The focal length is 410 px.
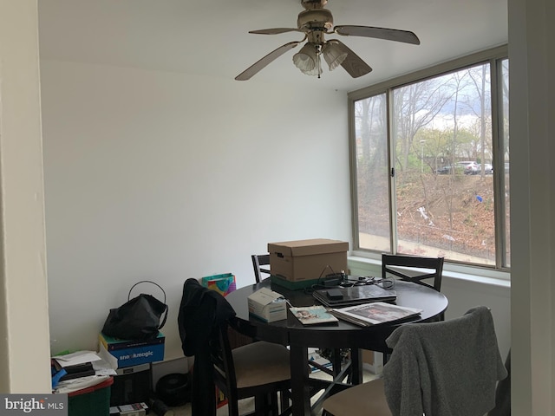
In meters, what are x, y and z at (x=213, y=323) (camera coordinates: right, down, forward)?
(-0.31, 0.56, 2.01)

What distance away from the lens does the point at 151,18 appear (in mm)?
2312

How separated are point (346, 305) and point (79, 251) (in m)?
2.01

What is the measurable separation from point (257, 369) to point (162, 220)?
160 centimetres

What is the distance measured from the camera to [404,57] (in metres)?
3.20

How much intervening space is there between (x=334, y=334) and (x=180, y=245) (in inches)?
76.1

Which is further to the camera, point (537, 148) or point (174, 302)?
point (174, 302)

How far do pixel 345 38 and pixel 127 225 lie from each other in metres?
2.10

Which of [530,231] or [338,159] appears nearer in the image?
[530,231]

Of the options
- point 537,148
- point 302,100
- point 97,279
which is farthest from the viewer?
point 302,100

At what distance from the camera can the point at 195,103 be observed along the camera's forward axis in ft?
11.3

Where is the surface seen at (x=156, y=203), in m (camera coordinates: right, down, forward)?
(-0.97, -0.04, 3.30)

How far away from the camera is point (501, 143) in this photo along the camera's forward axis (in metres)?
3.02

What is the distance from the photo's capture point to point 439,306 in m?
2.08

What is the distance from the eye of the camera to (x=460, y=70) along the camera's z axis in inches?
128

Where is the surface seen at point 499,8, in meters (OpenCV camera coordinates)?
(1.24, -1.12, 2.32)

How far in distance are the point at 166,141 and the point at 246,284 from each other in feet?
4.57

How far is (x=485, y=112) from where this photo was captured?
3.10 metres

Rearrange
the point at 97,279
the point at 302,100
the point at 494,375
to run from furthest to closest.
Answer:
the point at 302,100 → the point at 97,279 → the point at 494,375

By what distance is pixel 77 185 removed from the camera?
301 cm

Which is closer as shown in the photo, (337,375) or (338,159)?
(337,375)

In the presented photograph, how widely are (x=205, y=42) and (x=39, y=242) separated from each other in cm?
261

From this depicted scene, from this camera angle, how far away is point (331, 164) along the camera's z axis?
4.18 metres
